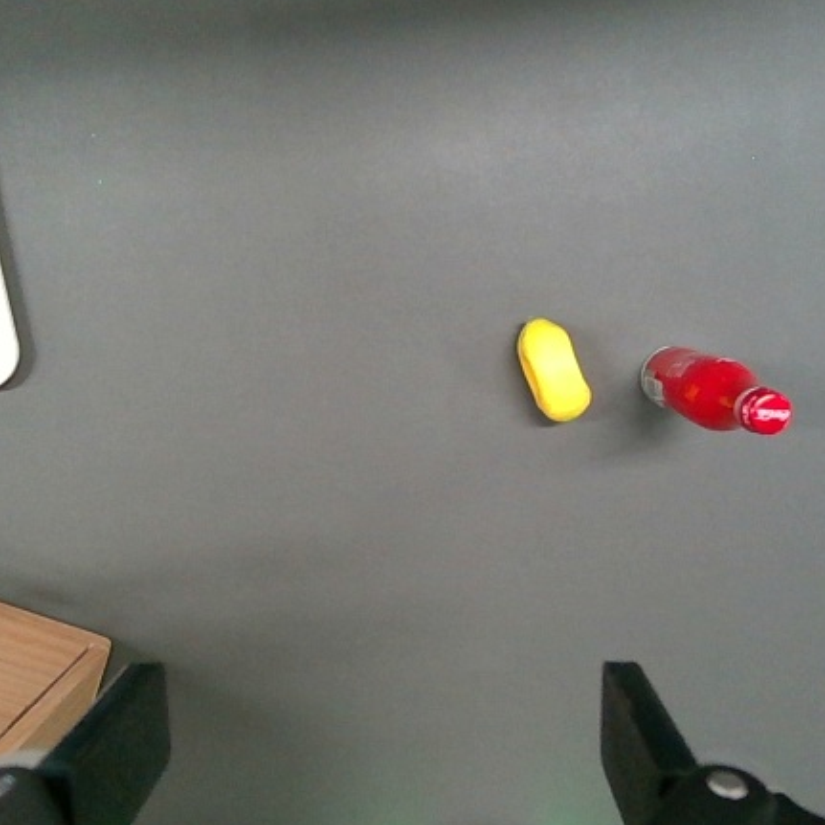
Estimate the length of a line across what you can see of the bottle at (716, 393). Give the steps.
Real size ≈ 5.3 cm
Edge pixels: (708, 428), (725, 357)
Size in the image = √((725 − 708)² + (428 − 357)²) = 73 px
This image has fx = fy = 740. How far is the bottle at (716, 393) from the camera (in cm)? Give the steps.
Distance from the camera = focal length × real size / size in the image = 740 × 5.3 / 73 = 53.7 cm
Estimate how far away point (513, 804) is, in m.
0.690
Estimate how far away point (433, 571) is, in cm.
65.0
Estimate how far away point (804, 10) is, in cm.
58.0
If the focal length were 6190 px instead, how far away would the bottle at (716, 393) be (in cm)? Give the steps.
Distance from the camera = focal length × real size / size in the image = 6190 × 5.3 / 73 = 449.4 cm
